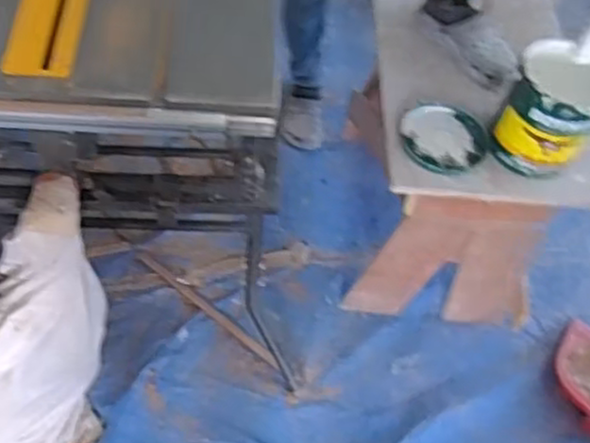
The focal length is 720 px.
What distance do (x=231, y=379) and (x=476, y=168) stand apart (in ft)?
2.37

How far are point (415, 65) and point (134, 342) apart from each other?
2.988 ft

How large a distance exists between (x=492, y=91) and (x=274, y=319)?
701 millimetres

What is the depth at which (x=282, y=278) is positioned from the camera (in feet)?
5.97

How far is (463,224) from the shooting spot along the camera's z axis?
1530 mm

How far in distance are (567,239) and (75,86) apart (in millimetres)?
1573

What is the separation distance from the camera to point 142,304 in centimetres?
172.6

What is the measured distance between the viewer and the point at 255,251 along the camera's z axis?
5.049 ft

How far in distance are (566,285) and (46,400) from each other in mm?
1332

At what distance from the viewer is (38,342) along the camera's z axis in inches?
50.39

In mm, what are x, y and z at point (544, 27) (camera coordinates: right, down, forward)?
(594, -464, 1757)

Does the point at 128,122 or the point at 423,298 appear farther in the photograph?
the point at 423,298

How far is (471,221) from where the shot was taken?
1525mm

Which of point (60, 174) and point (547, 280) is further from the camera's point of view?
point (547, 280)

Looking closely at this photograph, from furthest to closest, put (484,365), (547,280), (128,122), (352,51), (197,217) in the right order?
1. (352,51)
2. (547,280)
3. (484,365)
4. (197,217)
5. (128,122)

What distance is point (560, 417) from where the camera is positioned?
5.565 feet

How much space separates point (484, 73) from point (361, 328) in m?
0.67

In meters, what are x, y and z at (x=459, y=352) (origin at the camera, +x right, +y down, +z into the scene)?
(0.383, 0.306, 1.748)

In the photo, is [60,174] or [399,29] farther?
[399,29]

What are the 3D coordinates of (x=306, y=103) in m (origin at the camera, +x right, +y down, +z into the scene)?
(0.034, -0.358, 2.180)

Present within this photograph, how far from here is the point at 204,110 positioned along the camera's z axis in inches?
39.12

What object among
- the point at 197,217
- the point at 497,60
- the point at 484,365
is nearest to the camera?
the point at 197,217

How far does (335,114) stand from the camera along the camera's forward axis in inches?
85.99
